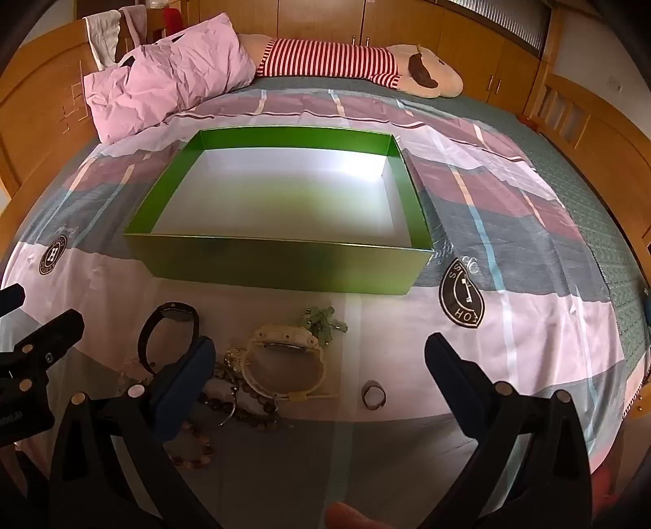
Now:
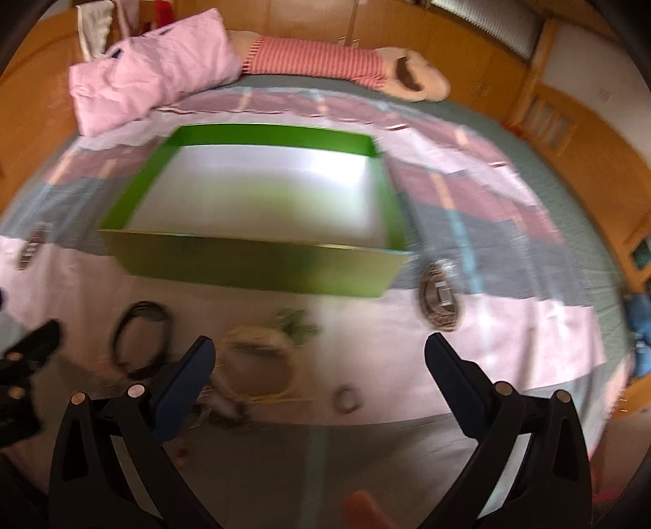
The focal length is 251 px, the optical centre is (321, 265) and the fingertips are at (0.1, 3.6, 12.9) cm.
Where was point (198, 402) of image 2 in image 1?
[227, 400]
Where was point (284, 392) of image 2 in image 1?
[311, 389]
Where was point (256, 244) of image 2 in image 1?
[280, 244]
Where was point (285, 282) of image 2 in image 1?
[310, 281]
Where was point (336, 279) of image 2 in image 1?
[360, 277]
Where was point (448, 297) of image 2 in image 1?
[470, 294]
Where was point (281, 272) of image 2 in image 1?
[306, 271]
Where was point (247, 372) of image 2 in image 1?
[275, 370]
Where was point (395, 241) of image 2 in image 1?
[417, 239]
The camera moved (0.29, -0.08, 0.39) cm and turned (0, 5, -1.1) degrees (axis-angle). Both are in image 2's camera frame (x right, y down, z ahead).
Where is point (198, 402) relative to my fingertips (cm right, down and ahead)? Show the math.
In image 1: (227, 400)
Lens distortion: too large to triangulate
Estimated depth: about 16.1 cm
Right of the camera: about -9.7 cm
Down from the camera: about 10.9 cm
Offset = (right, down, depth) - fingertips = (-9.7, 10.9, 16.1) - (0.1, 3.6, 12.9) = (-9.8, 7.3, 3.2) cm
Would the fingertips close on that exact spot? no
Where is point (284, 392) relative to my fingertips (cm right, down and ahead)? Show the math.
In image 1: (311, 389)
Lens distortion: too large to triangulate
Estimated depth: about 17.8 cm
Right of the camera: about -2.9 cm
Down from the camera: about 9.9 cm
Offset = (right, down, depth) - fingertips = (-2.9, 9.9, 17.8) - (0.1, 3.6, 12.9) = (-3.0, 6.3, 4.9) cm
Would the fingertips close on that exact spot? no
